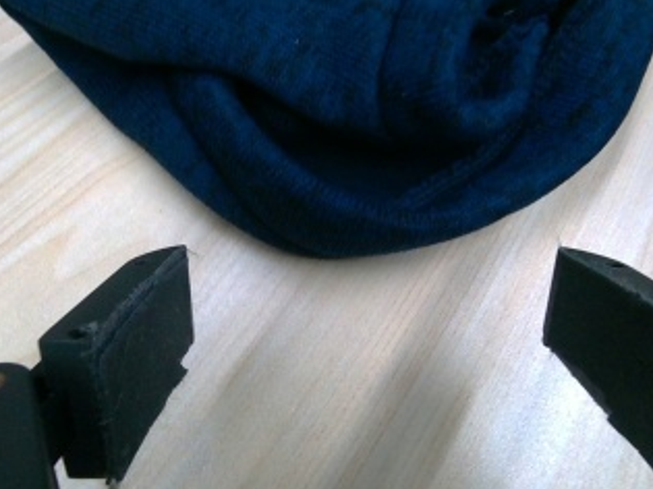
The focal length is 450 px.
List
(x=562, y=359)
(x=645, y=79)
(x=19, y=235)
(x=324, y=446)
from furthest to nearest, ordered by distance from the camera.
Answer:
(x=645, y=79), (x=19, y=235), (x=324, y=446), (x=562, y=359)

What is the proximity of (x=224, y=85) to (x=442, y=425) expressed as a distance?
11.3 centimetres

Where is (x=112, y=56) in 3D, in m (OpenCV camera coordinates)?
(-0.070, -0.061, 0.146)

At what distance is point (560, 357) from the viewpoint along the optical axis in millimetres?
90

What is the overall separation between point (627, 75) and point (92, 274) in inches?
6.83

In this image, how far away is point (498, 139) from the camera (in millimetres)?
146

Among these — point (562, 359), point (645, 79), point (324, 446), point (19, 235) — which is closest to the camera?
point (562, 359)

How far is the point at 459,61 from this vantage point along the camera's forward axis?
12.5cm

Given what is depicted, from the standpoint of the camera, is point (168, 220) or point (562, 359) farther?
point (168, 220)

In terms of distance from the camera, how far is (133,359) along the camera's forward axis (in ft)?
0.231

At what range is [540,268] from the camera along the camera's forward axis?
5.57 inches

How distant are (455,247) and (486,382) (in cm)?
4.2

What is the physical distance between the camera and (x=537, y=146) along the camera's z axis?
138mm

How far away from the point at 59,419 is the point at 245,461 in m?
0.065

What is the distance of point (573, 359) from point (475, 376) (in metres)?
0.044

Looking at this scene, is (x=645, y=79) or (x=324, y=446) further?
(x=645, y=79)

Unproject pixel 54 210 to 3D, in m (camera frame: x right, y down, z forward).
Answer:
(-0.087, -0.011, 0.144)

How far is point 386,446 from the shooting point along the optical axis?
118 millimetres

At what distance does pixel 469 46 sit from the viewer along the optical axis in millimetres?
133

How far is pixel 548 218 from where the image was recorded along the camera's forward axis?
150mm

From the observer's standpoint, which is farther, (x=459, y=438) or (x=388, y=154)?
(x=388, y=154)

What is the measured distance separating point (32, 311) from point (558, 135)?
16.6 centimetres

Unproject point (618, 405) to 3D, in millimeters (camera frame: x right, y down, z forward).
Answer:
(50, 27, 76)
